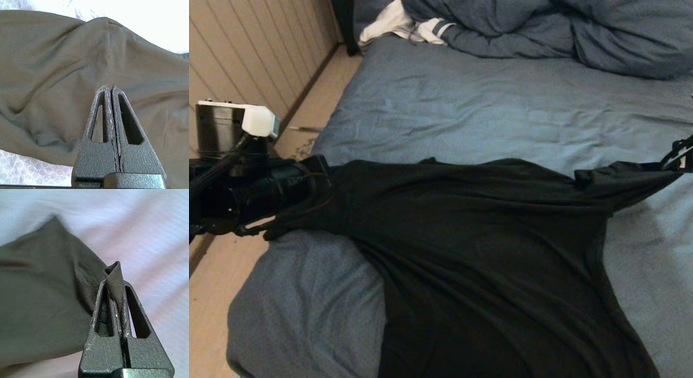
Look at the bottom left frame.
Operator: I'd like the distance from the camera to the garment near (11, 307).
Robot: Approx. 19.7 cm.
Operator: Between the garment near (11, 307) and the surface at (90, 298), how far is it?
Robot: Approx. 9.1 cm.
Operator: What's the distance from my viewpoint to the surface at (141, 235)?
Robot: Approx. 21.8 cm.
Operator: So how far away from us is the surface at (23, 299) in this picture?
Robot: Approx. 20.0 cm.
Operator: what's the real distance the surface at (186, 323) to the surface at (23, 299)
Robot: Approx. 21.2 cm.
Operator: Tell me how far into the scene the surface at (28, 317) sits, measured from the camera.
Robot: Approx. 20.0 cm.
